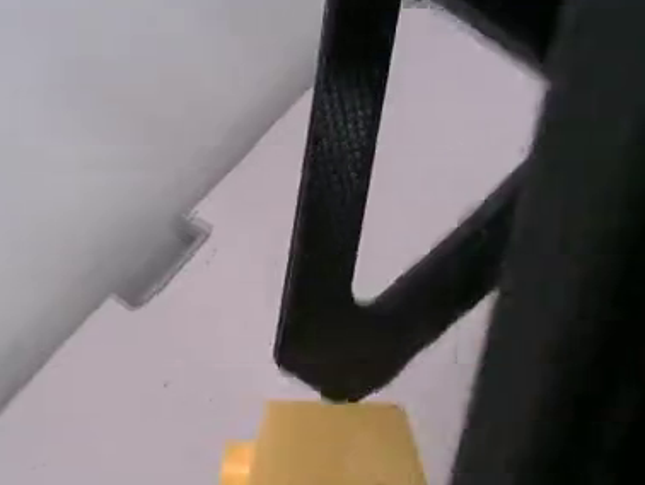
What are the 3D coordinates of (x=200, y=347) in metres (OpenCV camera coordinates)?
(-0.065, 0.056, 0.350)

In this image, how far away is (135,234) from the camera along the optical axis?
1.425 feet

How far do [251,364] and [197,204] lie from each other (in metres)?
0.166

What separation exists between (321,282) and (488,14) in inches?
1.78

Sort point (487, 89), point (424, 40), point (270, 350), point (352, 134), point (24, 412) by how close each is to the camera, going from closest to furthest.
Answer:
point (352, 134) < point (270, 350) < point (24, 412) < point (487, 89) < point (424, 40)

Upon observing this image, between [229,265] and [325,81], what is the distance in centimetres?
29.6

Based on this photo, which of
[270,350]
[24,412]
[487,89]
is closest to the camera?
[270,350]

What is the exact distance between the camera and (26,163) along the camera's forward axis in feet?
1.222

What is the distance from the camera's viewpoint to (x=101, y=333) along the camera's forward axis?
38.7 cm

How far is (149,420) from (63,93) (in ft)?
0.615

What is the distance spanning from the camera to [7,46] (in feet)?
1.145

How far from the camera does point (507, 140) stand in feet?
1.199

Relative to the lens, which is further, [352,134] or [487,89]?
[487,89]

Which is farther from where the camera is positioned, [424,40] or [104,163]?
[424,40]

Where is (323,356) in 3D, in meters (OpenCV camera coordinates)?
(0.000, 0.017, 0.101)

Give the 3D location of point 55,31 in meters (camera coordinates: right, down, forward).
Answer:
(-0.142, -0.111, 0.363)

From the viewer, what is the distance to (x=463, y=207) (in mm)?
345

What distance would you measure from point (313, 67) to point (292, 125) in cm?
6.4

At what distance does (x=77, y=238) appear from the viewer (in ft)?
1.334

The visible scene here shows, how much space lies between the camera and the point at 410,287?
103mm

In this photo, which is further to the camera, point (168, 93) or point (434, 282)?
point (168, 93)

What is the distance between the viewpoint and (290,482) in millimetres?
69

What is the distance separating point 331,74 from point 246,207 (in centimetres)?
32.2
